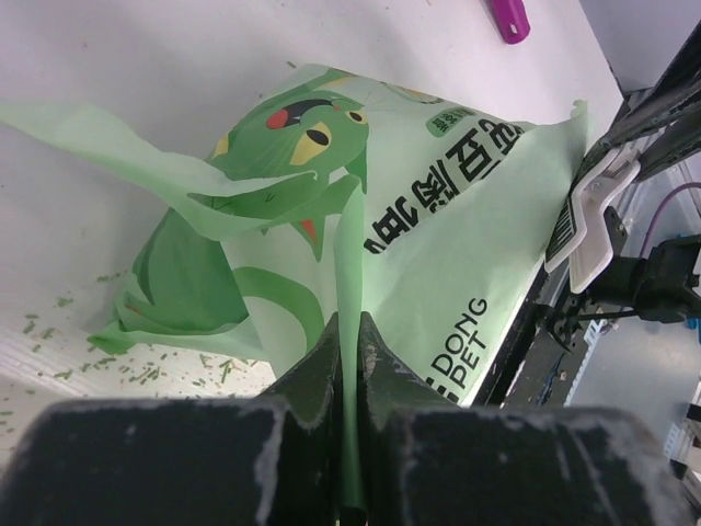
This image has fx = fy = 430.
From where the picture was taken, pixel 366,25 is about 35.0 centimetres away.
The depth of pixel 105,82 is 25.5 centimetres.
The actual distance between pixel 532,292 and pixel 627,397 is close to 29.6 centimetres.
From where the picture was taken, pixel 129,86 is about 26.2 centimetres away.
